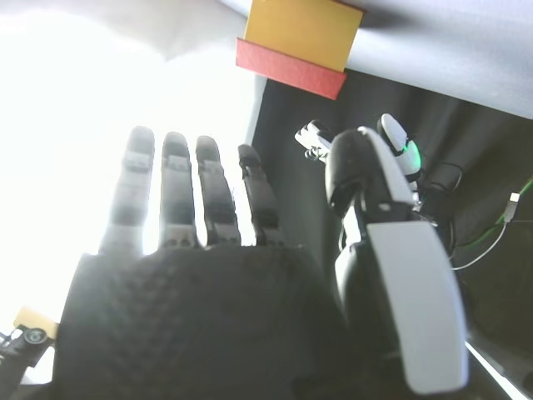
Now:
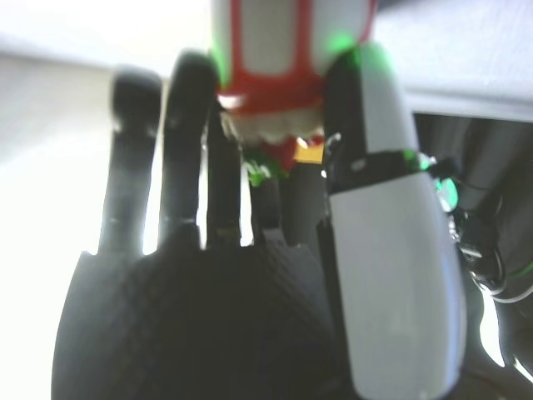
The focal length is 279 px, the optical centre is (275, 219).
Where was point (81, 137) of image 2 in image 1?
[78, 14]
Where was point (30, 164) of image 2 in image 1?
[18, 27]
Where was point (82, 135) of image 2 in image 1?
[79, 12]
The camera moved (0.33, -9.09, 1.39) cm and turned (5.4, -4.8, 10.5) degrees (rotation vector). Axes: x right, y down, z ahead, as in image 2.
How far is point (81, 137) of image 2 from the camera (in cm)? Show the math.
In image 1: (78, 14)
Lens distortion: too large to triangulate
Estimated depth ≈ 49.6 cm
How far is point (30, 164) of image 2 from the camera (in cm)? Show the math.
In image 1: (18, 27)
Lens distortion: too large to triangulate
Estimated depth ≈ 44.9 cm
